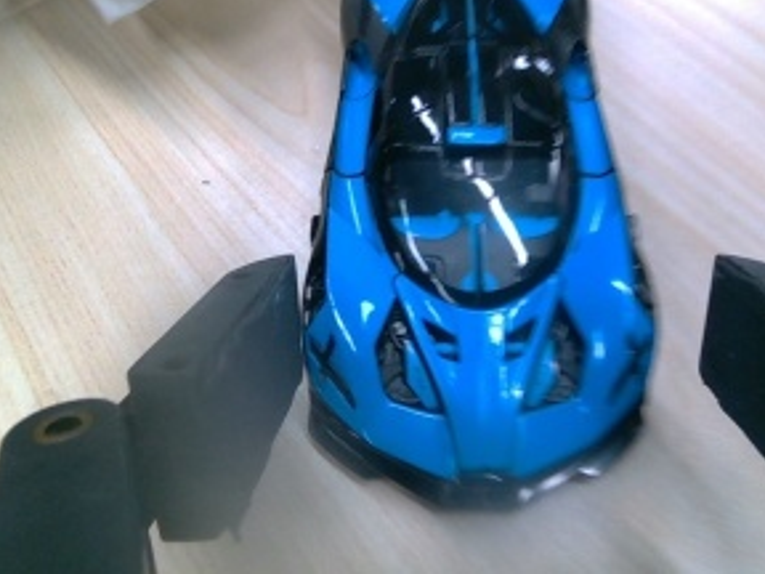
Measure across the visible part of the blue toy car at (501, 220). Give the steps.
Actual size ≈ 6.3 cm
Edge pixels: (314, 220), (628, 220)
Size in pixels = 628 − 314 = 314 px
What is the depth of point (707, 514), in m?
0.11
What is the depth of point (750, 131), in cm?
16.3
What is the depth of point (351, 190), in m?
0.12
